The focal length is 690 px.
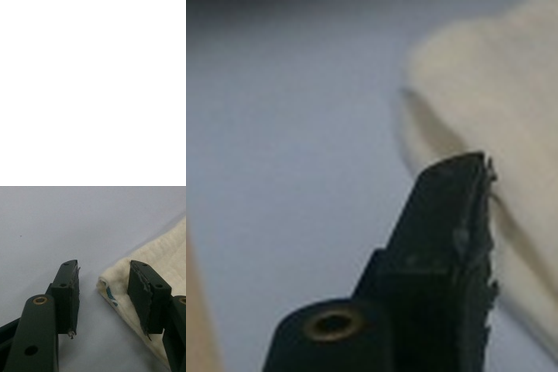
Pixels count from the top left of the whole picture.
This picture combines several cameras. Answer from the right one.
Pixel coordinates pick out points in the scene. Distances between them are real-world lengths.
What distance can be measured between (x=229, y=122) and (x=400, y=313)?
0.413 ft

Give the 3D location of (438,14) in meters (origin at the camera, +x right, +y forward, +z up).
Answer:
(0.018, 0.186, 0.046)

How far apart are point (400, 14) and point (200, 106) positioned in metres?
0.058

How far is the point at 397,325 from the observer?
74 mm

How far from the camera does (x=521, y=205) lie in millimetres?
130

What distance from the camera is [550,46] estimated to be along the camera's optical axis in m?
0.161

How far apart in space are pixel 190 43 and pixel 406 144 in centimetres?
8.1

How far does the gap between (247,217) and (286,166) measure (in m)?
0.015

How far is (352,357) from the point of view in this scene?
0.067 m

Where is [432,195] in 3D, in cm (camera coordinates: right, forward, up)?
(0.8, 9.1, -0.1)

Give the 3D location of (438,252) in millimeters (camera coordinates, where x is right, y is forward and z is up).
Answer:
(7, 76, -7)

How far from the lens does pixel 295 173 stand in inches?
6.81

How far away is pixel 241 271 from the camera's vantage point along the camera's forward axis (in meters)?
0.163

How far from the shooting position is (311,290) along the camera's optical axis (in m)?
0.153

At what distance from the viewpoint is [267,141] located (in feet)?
0.596

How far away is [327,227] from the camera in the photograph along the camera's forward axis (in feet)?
0.529

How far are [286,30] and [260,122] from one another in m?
0.031
